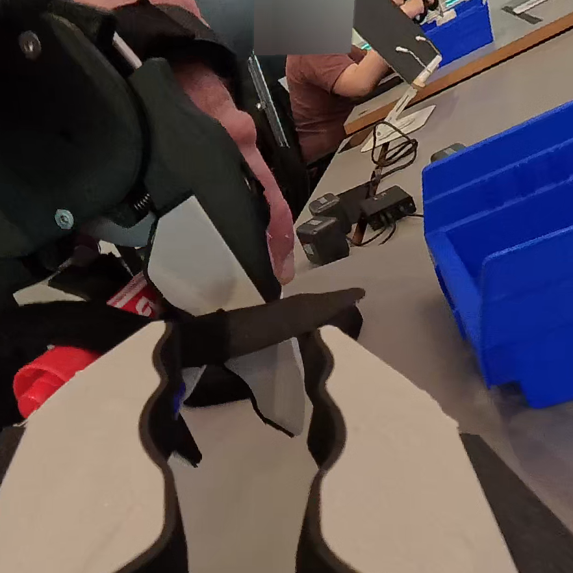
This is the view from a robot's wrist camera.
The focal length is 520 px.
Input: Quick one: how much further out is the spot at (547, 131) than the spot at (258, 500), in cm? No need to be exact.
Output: 11 centimeters.
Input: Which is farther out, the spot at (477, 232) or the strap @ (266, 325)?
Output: The spot at (477, 232).
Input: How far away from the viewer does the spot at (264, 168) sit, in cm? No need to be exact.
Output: 20 centimeters.
